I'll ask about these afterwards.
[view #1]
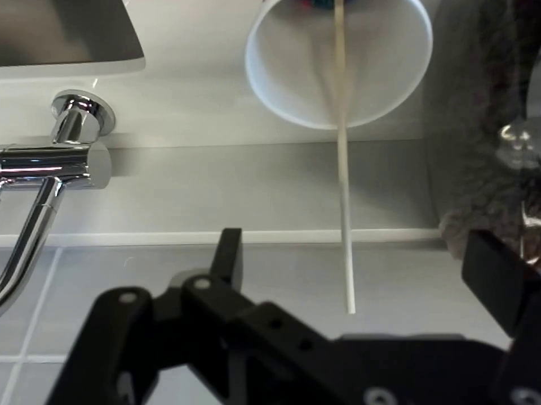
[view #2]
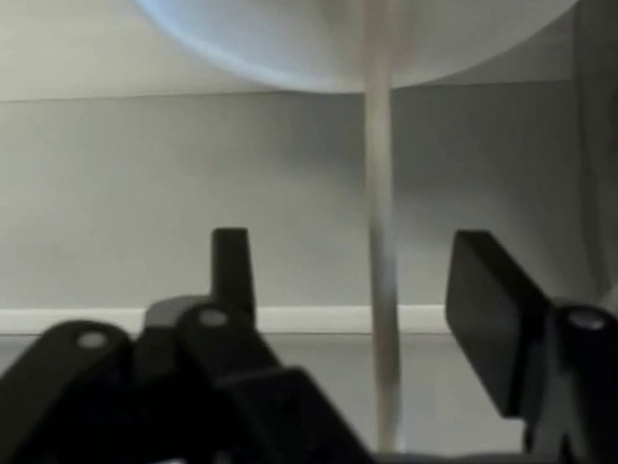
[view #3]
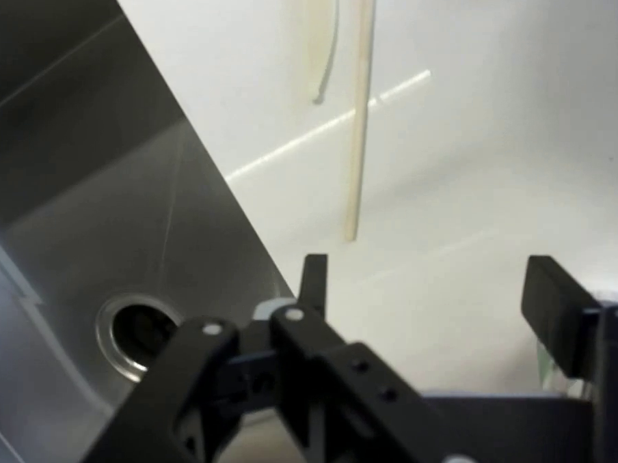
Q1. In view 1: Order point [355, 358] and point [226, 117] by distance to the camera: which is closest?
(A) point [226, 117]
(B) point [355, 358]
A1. B

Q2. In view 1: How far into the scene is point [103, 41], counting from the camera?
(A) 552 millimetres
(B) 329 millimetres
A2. B

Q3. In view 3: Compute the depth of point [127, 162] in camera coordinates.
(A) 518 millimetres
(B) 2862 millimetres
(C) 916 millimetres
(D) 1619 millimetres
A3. A

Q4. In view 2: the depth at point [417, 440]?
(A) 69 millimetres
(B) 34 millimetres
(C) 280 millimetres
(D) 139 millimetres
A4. C

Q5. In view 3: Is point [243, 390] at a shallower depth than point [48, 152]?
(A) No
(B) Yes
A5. B

